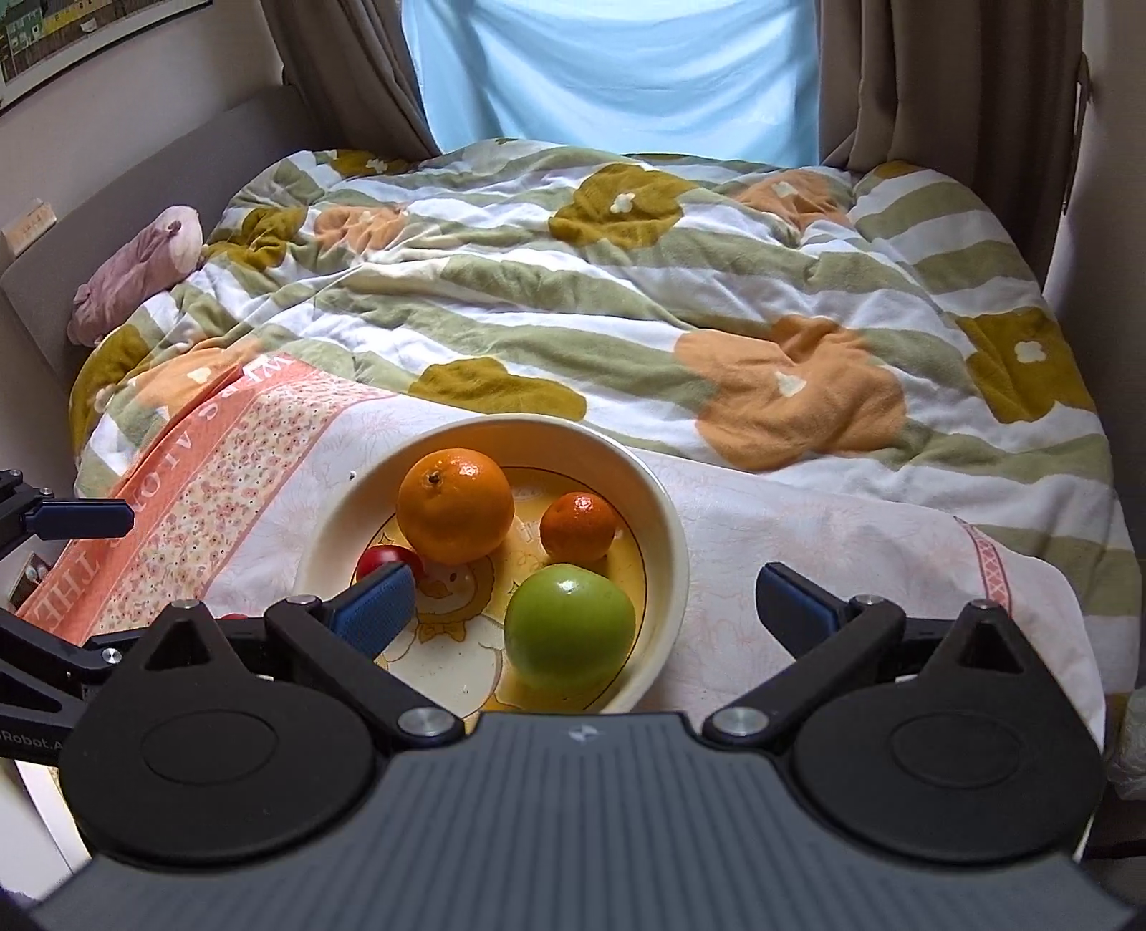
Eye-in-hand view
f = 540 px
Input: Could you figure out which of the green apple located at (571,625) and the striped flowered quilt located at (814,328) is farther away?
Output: The striped flowered quilt sits farther back.
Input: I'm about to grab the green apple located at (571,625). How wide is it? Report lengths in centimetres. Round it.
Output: My estimate is 5cm.
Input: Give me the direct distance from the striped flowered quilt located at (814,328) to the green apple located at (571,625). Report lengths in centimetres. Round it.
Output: Best guess: 58cm.
